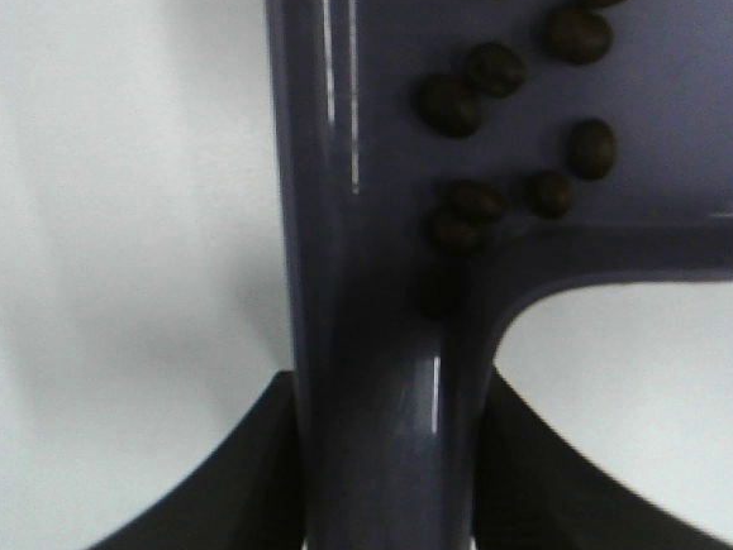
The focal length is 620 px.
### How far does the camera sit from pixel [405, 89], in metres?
0.108 m

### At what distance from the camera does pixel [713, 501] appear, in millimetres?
140 mm

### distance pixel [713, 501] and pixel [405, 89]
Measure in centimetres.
11.3 cm

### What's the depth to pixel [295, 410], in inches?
4.1 in

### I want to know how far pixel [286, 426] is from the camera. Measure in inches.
3.9 in

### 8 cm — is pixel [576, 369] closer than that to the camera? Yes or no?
no

